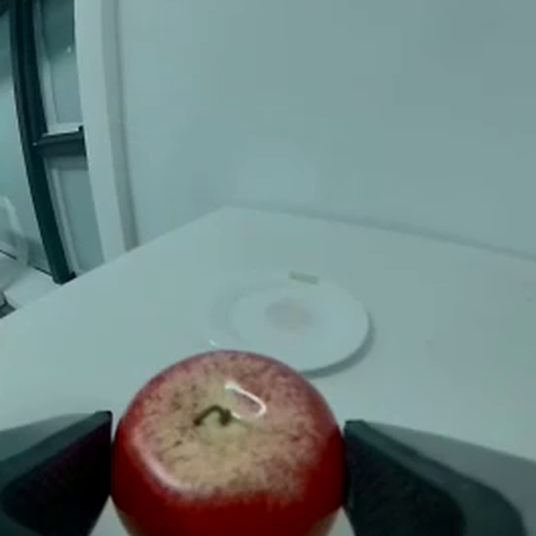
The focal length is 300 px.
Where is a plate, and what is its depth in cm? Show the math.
Position in the image: (295, 323)
Endpoints: (216, 297), (366, 339)
Size in pixels = √((366 − 216)² + (339 − 297)²) = 156 px
True size ≈ 15.1 cm
Distance from the camera = focal length × true size / size in pixels = 300 × 15.1 / 156 = 29.0 cm
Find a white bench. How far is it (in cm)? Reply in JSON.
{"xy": [486, 339], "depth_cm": 24.1}
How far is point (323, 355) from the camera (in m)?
0.24
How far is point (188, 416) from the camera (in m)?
0.08
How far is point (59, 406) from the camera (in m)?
0.20
